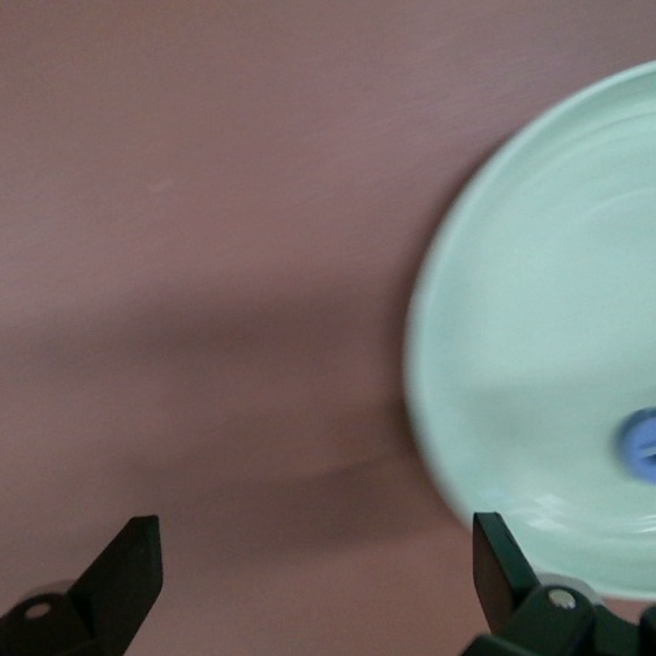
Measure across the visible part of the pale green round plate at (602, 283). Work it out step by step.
Real size ≈ 18.6 cm
Edge pixels: (595, 85), (595, 586)
Apparent size = 586 − 85 = 501 px
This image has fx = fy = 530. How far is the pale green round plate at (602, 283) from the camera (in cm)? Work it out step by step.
Depth = focal length × real size / apparent size = 530 × 18.6 / 501 = 19.7 cm
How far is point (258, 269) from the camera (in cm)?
20.5
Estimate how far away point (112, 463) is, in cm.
22.2
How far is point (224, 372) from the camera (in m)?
0.214
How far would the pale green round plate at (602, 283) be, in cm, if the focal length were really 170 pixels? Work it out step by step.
Depth = focal length × real size / apparent size = 170 × 18.6 / 501 = 6.3 cm
